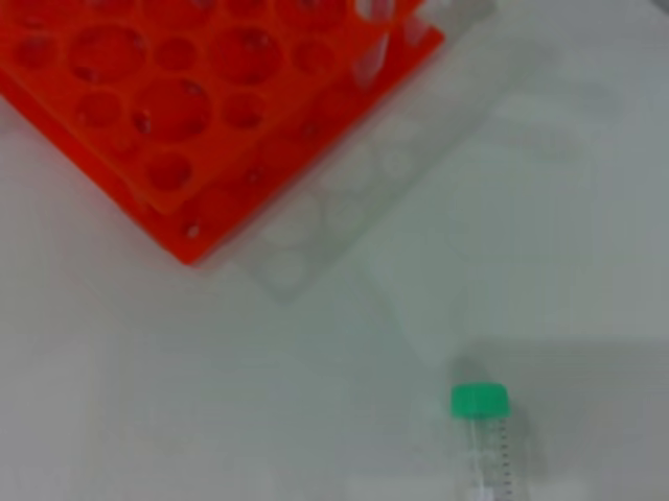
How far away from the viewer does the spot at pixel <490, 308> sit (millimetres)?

Roughly 275 millimetres from the viewpoint.

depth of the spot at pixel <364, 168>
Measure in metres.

0.299 metres from the camera.

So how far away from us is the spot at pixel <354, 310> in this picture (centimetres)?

26.9 centimetres or so.

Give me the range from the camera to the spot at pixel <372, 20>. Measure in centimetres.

Its depth is about 27.4 centimetres.

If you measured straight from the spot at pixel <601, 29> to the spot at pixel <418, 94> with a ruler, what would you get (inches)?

Approximately 4.5 inches.

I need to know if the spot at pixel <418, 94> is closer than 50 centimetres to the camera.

Yes.

